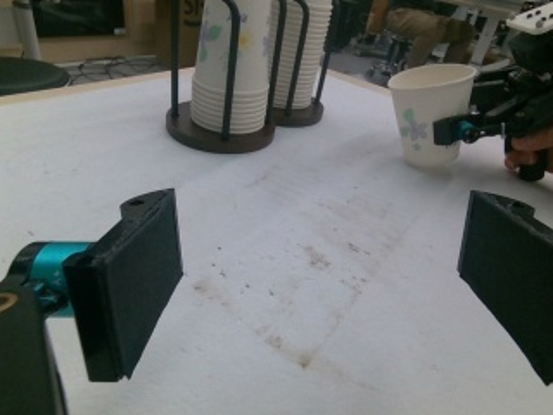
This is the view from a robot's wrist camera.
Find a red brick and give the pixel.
This photo doesn't show any red brick.
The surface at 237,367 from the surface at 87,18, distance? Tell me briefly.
I get 292.1 centimeters.
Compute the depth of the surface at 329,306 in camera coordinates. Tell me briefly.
21.0 centimeters, roughly.
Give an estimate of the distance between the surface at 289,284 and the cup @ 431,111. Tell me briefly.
Roughly 21.8 centimeters in a straight line.
